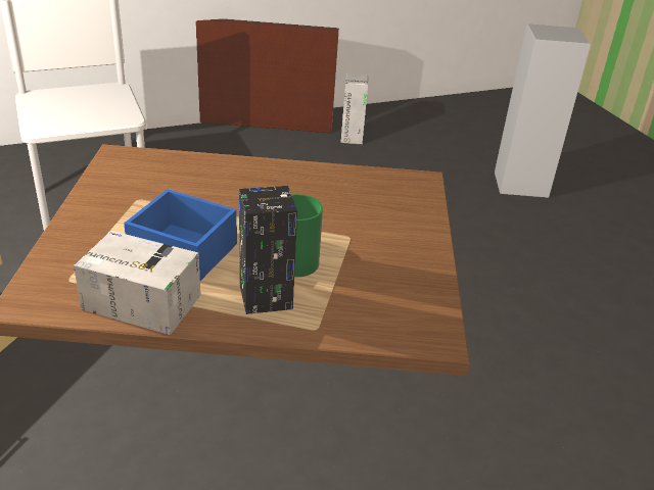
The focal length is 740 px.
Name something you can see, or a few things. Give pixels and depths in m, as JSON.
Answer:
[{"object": "bin", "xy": [187, 226], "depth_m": 1.327}, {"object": "box", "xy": [138, 282], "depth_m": 1.067}]

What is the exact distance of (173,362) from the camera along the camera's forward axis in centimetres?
236.5

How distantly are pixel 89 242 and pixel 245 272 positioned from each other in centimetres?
34.6

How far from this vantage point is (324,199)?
145.3 centimetres

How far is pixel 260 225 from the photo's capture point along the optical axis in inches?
41.85

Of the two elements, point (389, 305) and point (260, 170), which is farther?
point (260, 170)

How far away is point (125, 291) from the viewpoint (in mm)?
1085

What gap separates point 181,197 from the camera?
1.296 metres

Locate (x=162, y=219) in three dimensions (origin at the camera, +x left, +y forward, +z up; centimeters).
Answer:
(29.2, 131.2, 4.5)

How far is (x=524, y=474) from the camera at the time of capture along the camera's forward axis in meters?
2.089

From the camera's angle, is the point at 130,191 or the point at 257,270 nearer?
the point at 257,270

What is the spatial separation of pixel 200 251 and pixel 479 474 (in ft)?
4.158

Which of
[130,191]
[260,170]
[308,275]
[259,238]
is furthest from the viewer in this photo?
[260,170]

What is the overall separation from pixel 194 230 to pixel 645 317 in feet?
6.525

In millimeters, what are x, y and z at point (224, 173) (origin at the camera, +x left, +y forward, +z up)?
(211, 1514, 148)

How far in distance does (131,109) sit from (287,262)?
191.4cm

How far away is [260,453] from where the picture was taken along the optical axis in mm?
2092

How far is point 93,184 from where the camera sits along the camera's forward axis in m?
1.447
